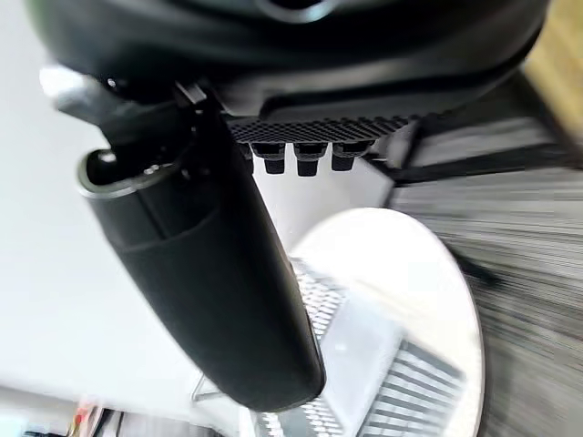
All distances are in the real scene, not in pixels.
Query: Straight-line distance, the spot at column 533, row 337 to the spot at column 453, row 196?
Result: ~53.1 cm
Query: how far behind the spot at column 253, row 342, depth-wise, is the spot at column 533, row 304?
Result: By about 61.5 cm.
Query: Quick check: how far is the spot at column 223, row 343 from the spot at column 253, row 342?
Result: Straight line: 0.7 cm.
